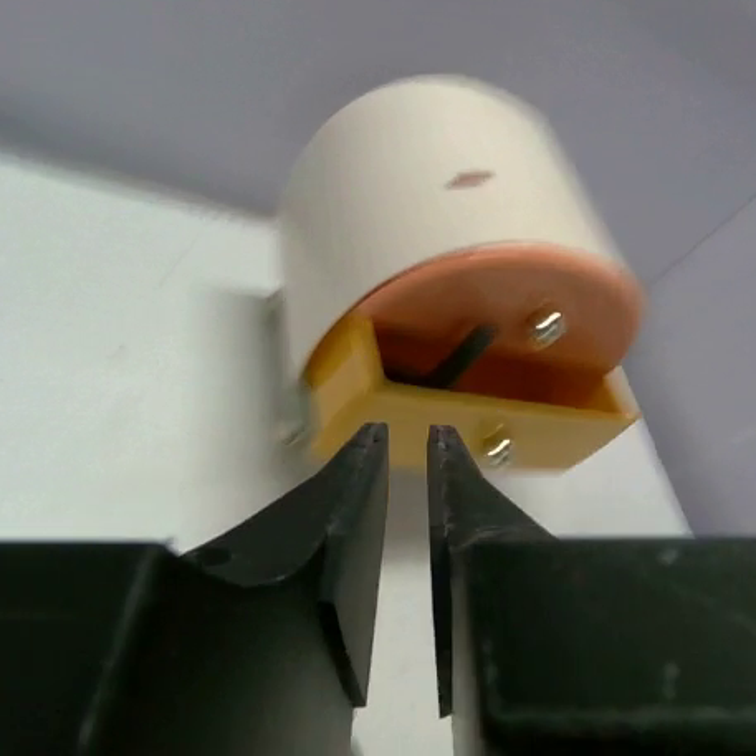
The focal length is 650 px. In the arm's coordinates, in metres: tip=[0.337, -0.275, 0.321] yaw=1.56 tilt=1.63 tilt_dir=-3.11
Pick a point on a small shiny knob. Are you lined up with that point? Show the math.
Small shiny knob: pixel (548, 326)
Going straight down, the gripper lands at: (88, 735)
Error right in the picture ≈ 0.145 m
Error up in the picture ≈ 0.196 m
Picture right, in the arm's axes = (cos(yaw), sin(yaw)) = (cos(1.56), sin(1.56)) = (0.011, 1.000)
Picture up, in the arm's axes = (-sin(yaw), cos(yaw)) = (-1.000, 0.011)
Move = error right · picture right + error up · picture up = 0.145 · (0.011, 1.000) + 0.196 · (-1.000, 0.011) = (-0.194, 0.147) m
Goal = tip + move = (0.337, -0.275) + (-0.194, 0.147) = (0.143, -0.128) m
Length of the move = √((-0.194)² + 0.147²) = 0.243 m
Lined up (within 0.02 m)? 0.243 ≥ 0.02, so no
